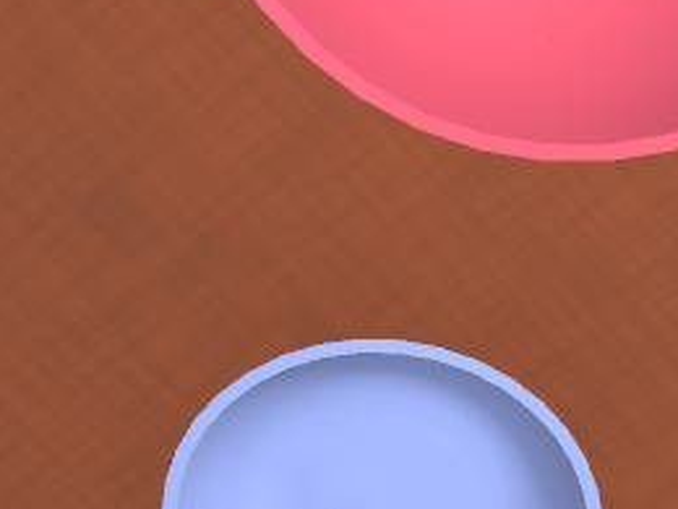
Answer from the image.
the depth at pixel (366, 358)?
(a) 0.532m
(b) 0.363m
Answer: b
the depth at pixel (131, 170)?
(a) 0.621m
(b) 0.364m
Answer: b
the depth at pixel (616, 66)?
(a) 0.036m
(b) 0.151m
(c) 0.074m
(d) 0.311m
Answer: d
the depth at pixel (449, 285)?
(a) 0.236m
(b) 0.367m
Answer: b
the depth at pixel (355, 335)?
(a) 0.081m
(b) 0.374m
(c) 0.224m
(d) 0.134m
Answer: b
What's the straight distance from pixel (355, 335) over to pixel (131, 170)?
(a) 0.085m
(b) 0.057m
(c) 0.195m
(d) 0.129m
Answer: b
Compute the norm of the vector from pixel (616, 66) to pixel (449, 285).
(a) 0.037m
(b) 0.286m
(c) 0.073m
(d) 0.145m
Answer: c
